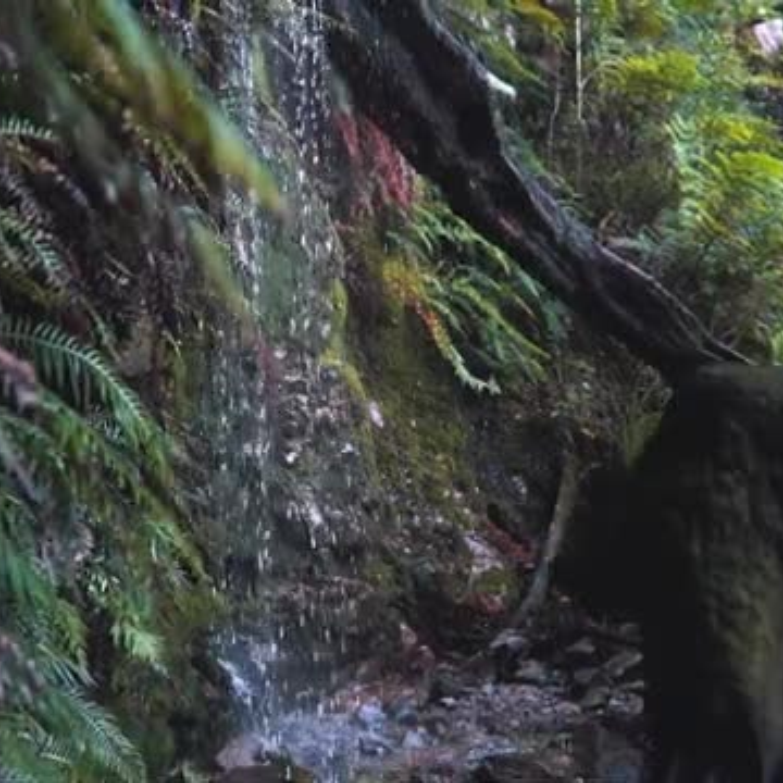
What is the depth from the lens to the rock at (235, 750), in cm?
325.2
